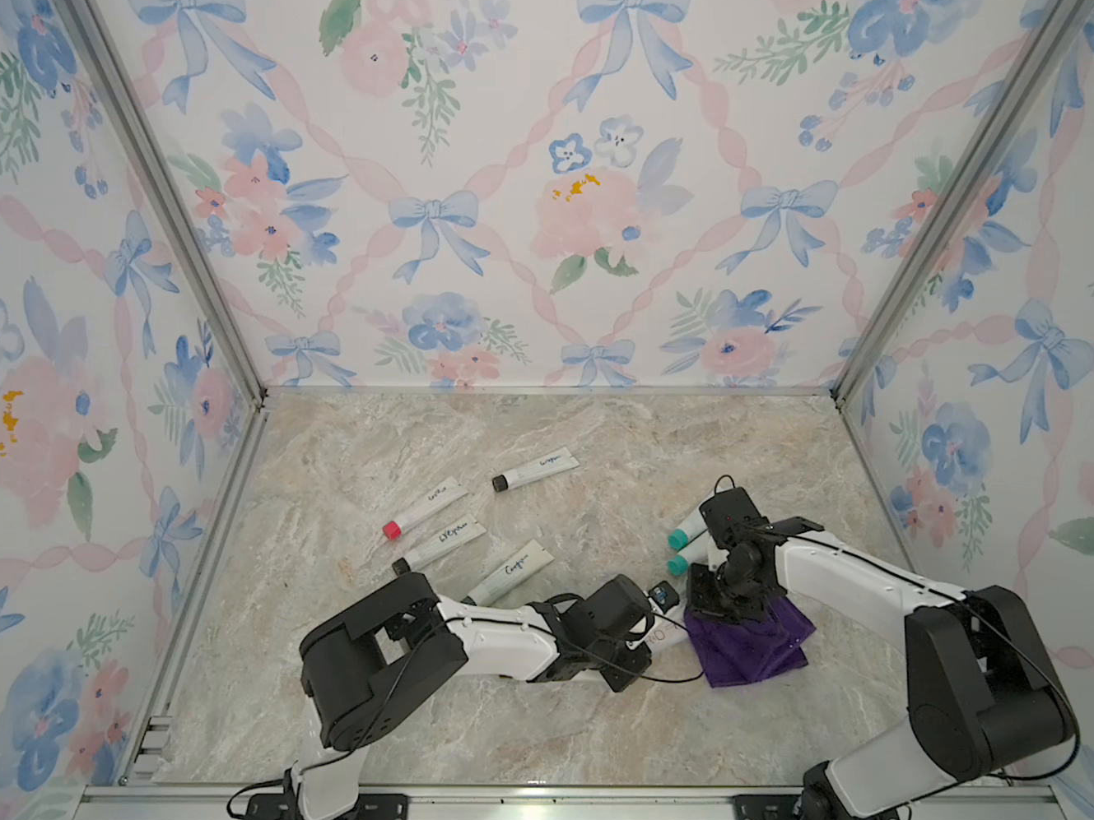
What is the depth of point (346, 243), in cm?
102.3
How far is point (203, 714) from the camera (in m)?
0.844
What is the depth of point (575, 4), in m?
0.774
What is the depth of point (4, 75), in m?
0.652
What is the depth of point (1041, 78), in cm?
79.2
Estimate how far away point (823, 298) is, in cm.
110.4
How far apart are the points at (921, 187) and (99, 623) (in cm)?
133.4
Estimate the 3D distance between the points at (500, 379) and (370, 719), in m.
0.862
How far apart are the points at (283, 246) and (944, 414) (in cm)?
111.2
